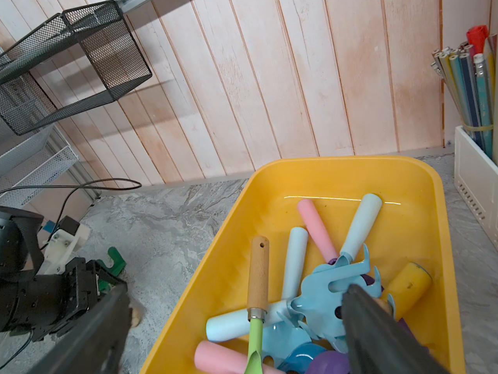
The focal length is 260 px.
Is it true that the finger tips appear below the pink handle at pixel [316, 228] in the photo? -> yes
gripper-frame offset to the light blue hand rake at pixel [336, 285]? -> right 108 mm / down 165 mm / forward 135 mm
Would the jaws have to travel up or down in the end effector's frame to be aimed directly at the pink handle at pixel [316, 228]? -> down
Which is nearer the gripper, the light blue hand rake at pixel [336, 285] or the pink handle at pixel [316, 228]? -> light blue hand rake
